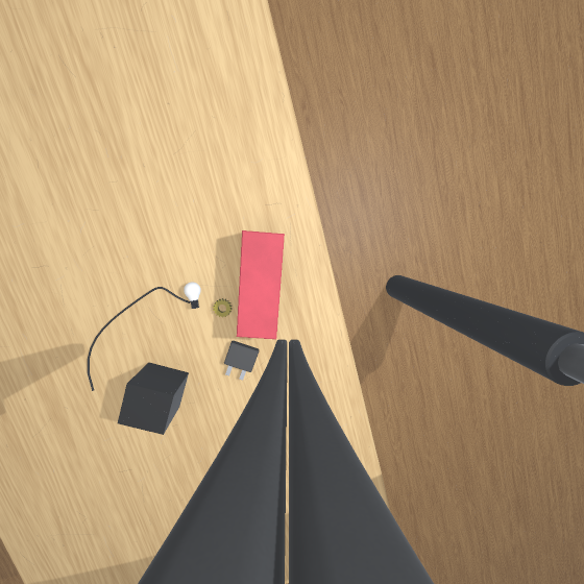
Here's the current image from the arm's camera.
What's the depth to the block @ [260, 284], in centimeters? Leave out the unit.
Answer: 40.1
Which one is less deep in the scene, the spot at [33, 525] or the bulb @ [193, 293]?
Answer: bulb @ [193, 293]
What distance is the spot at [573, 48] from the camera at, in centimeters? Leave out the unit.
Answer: 108.8
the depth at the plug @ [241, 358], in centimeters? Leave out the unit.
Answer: 46.7
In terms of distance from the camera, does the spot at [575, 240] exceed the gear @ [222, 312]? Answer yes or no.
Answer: Yes.
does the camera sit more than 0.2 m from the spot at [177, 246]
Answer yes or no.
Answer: Yes.
